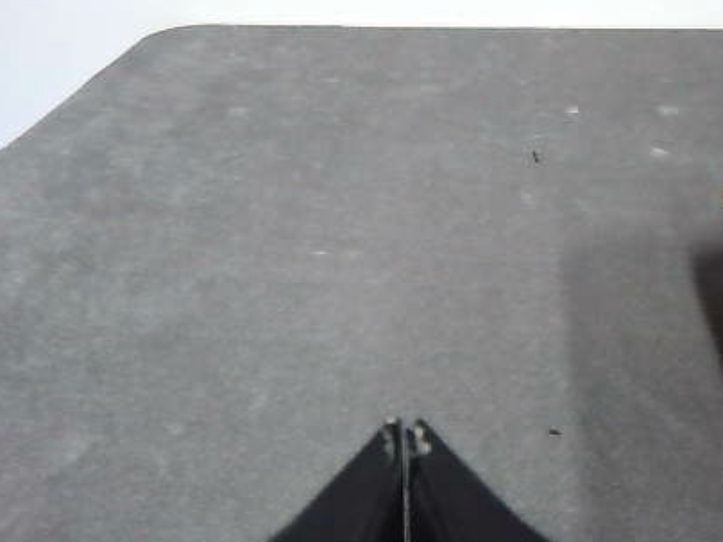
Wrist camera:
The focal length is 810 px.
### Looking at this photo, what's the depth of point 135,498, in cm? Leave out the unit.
28.2

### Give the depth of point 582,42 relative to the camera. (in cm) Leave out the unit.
68.8

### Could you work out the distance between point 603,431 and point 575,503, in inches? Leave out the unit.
1.5

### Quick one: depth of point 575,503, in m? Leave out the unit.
0.269

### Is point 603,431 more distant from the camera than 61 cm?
No.

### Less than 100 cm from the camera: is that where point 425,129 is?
Yes.

